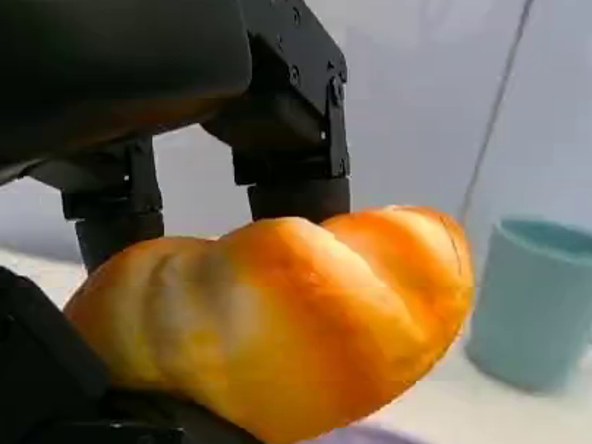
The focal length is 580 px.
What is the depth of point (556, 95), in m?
0.409
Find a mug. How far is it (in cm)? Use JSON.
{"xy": [550, 273], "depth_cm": 31.1}
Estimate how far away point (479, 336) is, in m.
0.360
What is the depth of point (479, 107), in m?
0.412
